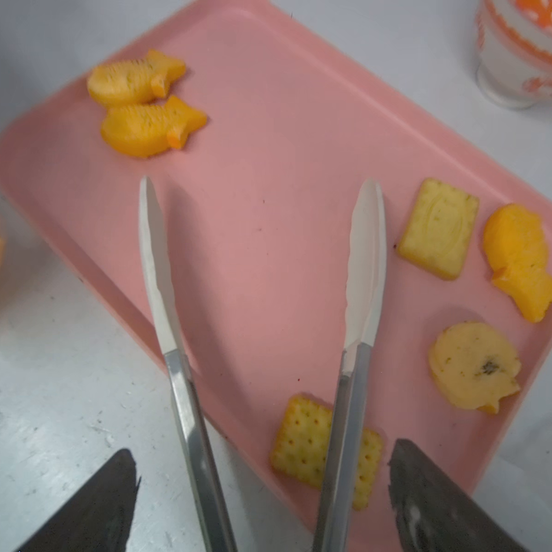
1. If you kept only the pixel columns with index above width / 2, would the fish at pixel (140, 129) still be visible?
No.
2. In normalised coordinates running from -1 at the right edge to +1 at the left edge, is the fish's horizontal coordinate positive or negative?
Positive.
